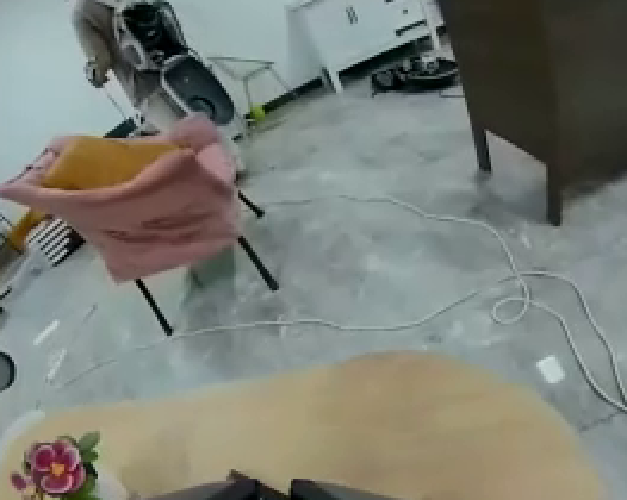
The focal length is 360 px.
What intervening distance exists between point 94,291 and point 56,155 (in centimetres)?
115.3

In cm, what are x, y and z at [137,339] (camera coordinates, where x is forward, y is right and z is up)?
(148.9, -80.6, -39.3)

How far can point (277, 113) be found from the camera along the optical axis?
10.697ft

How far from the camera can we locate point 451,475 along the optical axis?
0.902 ft

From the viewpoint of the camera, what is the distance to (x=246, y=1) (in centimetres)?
285.7

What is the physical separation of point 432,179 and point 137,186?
110.4cm

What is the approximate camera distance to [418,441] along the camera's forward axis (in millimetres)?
310

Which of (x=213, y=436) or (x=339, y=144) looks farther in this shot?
(x=339, y=144)

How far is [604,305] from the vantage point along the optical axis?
2.535 ft

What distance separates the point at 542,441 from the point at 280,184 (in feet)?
6.179

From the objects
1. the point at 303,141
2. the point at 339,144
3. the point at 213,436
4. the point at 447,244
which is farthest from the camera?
the point at 303,141

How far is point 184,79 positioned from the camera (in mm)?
1856

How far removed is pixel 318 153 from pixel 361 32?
1385 millimetres

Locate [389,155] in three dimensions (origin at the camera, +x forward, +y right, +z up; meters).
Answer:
(1.761, 0.370, 0.460)

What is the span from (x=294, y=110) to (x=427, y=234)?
2264 millimetres

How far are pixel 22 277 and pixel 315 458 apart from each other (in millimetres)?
3487

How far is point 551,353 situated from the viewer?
0.748m

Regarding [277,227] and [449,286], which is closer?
[449,286]

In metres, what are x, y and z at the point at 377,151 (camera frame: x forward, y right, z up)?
(1.846, 0.327, 0.505)

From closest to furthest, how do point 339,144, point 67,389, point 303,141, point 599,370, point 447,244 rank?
point 599,370
point 447,244
point 67,389
point 339,144
point 303,141

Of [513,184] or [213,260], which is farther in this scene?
[213,260]

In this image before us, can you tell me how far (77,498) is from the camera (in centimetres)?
28.4

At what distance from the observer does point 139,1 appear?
1.587 m
